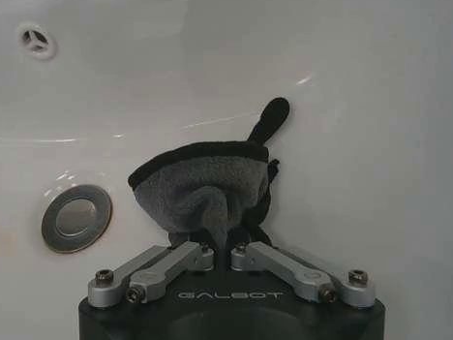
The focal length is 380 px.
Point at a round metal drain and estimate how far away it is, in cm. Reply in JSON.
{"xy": [77, 216], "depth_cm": 29.9}
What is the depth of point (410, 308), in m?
0.20
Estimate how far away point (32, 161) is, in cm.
33.2
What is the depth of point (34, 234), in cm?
29.9
